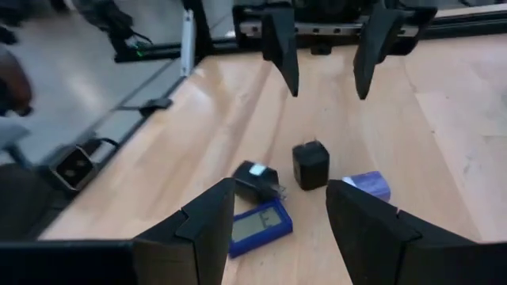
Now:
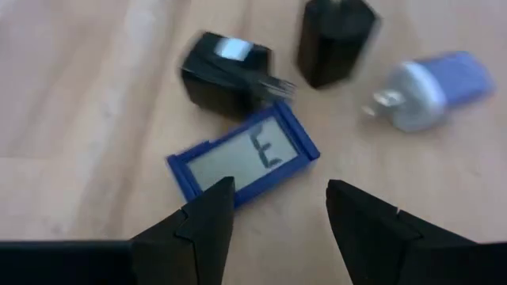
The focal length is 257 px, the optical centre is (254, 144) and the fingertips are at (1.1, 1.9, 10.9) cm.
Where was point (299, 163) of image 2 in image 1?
[282, 226]
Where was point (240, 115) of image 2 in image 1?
[258, 203]
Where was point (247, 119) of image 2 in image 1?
[261, 205]
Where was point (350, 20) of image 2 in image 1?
[314, 156]
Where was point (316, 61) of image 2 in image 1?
[300, 177]
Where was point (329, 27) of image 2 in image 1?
[303, 160]
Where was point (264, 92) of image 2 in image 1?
[271, 191]
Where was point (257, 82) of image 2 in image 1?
[268, 186]
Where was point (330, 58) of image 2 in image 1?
[306, 176]
